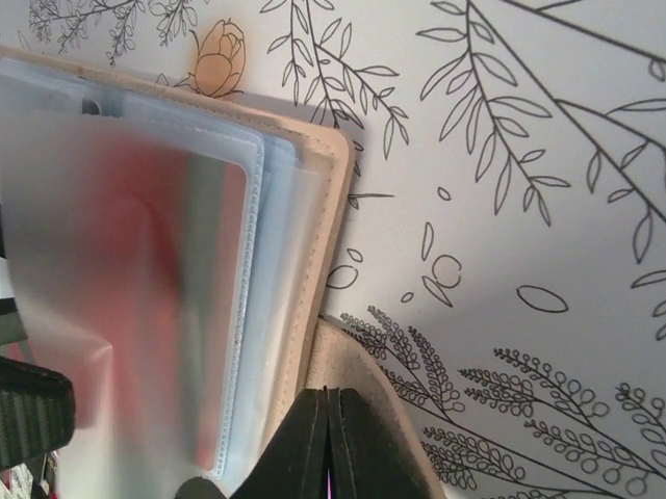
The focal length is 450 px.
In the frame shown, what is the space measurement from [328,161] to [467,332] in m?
0.042

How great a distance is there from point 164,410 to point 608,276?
0.377ft

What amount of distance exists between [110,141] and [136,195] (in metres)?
0.018

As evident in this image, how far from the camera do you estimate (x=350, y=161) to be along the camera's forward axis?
88mm

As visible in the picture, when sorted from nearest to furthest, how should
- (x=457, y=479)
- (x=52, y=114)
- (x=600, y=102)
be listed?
1. (x=600, y=102)
2. (x=457, y=479)
3. (x=52, y=114)

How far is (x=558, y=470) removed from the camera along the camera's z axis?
75 millimetres

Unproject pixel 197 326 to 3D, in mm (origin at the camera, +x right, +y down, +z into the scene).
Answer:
(-34, 20, 112)

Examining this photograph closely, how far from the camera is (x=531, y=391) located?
76 mm

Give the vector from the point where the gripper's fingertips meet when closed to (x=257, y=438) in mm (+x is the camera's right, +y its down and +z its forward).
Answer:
(-19, 11, 13)

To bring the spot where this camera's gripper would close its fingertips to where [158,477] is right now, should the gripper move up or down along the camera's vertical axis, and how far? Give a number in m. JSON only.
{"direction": "down", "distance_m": 0.037}

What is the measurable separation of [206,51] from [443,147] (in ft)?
0.218

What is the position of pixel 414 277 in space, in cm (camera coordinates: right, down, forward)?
(1.6, 0.5, 8.6)

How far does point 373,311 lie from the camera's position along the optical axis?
9.2 centimetres

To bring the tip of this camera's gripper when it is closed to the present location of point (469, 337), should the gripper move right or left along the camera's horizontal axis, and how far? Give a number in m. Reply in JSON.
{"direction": "right", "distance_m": 0.024}

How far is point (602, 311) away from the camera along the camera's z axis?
68 millimetres

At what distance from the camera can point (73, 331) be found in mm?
140

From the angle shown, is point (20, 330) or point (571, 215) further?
point (20, 330)

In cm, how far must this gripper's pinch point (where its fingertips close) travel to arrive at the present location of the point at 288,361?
1.5

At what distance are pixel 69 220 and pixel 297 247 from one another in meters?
0.090

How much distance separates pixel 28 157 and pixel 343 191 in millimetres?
118

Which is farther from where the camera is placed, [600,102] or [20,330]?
[20,330]

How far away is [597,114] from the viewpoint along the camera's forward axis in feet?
0.213

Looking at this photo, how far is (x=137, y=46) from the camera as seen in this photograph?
0.124m

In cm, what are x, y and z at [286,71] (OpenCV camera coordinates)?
(-1.0, -3.8, 9.6)

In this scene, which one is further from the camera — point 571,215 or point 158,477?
point 158,477

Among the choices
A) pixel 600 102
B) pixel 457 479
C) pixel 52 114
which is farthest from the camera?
pixel 52 114

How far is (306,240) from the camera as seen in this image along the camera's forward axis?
0.091 m
